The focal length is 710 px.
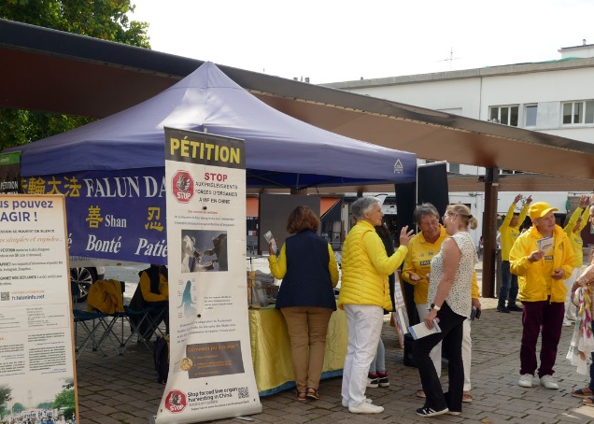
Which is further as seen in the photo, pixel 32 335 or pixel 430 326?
pixel 430 326

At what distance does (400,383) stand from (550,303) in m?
1.62

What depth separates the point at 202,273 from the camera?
18.0 feet

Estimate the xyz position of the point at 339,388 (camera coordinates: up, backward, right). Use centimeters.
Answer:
(-169, -676, 41)

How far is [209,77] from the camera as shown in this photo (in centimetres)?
707

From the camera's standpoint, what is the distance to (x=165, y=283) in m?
7.77

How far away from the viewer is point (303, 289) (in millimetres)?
6056

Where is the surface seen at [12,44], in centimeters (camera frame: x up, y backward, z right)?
(145, -610, -246)

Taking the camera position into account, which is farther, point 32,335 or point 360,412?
point 360,412

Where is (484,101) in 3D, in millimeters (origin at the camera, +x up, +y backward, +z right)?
(5969, -39340, 10105)

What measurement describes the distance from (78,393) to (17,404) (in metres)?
1.87

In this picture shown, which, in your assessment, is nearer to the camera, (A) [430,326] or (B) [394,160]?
(A) [430,326]

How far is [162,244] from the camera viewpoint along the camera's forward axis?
5.68 meters

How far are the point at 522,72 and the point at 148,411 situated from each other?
3623 cm

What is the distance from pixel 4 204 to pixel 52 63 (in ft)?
7.81

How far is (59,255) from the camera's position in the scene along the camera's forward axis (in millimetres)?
4907

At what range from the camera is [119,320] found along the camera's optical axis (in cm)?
1100

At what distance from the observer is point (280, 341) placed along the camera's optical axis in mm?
6433

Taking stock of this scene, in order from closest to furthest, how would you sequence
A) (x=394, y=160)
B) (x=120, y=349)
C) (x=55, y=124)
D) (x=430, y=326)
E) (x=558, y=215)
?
(x=430, y=326) < (x=394, y=160) < (x=120, y=349) < (x=55, y=124) < (x=558, y=215)

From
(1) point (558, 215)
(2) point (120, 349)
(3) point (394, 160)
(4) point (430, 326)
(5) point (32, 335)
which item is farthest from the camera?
(1) point (558, 215)

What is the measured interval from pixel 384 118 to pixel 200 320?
5430 mm

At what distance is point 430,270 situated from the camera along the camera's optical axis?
6.53m

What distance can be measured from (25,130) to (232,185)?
1011 cm
